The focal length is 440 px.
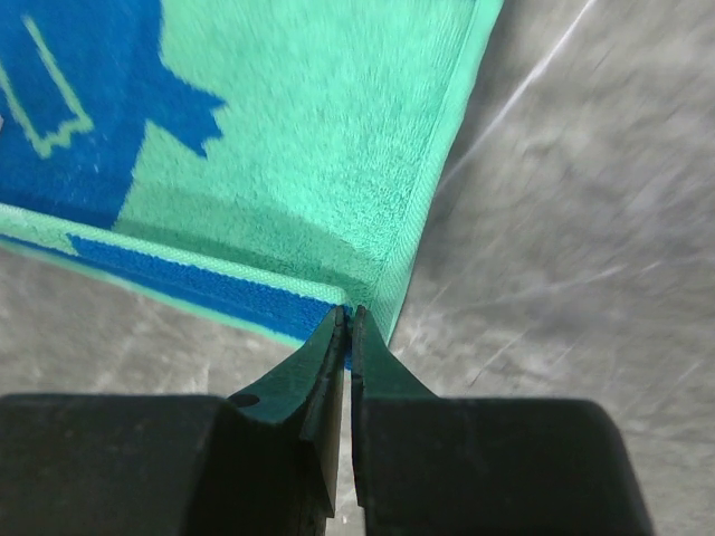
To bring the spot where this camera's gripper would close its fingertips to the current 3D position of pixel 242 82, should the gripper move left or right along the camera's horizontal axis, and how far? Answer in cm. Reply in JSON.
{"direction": "left", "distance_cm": 4.8}

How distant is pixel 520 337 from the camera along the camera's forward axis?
20.8cm

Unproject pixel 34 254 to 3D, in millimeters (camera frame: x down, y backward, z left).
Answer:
(-6, -242, 185)

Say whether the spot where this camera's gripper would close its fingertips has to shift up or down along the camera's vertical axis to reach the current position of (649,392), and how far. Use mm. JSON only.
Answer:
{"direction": "down", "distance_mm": 41}

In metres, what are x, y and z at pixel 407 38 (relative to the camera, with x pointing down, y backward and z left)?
(-0.091, -0.174, -0.016)

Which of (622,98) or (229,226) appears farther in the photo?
(229,226)

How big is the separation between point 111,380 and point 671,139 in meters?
0.310

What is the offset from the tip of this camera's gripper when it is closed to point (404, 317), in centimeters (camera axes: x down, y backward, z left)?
(0.7, -6.6, -2.4)

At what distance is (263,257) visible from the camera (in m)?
0.199

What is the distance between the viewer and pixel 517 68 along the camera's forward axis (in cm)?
17.6

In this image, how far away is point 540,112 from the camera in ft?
0.587

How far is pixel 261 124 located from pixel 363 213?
5.9cm

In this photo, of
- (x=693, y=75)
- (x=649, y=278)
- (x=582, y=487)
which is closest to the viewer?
(x=582, y=487)

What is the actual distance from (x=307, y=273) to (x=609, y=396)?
0.510 ft

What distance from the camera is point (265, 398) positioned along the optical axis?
0.247ft

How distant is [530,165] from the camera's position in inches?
7.30

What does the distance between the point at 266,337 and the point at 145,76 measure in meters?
0.137

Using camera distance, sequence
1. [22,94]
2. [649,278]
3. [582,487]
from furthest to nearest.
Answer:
1. [22,94]
2. [649,278]
3. [582,487]

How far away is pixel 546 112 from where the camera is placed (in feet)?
0.585

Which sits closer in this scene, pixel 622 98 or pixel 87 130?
pixel 622 98

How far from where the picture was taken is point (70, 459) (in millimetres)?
31

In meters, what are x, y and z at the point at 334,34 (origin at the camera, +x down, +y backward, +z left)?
(-0.094, -0.178, 0.013)

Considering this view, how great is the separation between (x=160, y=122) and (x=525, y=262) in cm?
17.8

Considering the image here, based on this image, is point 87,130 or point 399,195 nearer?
point 399,195

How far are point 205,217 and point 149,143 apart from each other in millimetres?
44

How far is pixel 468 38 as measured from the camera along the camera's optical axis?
0.550 feet

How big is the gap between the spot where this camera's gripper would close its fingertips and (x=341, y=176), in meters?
0.069
